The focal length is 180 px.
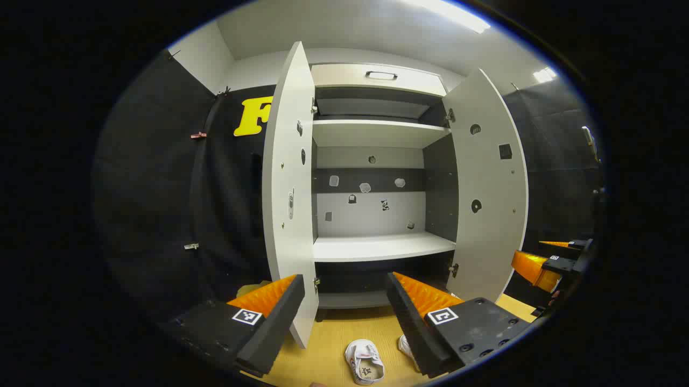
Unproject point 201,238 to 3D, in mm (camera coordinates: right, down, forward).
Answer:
(-776, 271, 668)

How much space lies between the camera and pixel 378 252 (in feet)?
1.58

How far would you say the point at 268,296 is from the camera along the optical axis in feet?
0.33

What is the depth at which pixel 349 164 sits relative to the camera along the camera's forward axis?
0.74 meters

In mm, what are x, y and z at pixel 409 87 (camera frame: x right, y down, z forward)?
(234, -440, 469)

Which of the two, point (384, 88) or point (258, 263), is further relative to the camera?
point (258, 263)

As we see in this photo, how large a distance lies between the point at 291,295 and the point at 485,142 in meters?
0.53

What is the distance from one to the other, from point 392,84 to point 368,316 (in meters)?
0.95

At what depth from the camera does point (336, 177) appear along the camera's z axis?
29.00 inches

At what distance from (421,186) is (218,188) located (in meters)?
1.05

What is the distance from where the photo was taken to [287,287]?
0.12 m

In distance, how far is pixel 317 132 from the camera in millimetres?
570

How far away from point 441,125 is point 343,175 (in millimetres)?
472

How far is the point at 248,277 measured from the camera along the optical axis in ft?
2.43

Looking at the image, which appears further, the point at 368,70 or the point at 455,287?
the point at 368,70

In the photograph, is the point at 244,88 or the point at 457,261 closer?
the point at 457,261

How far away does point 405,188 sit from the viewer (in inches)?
29.13
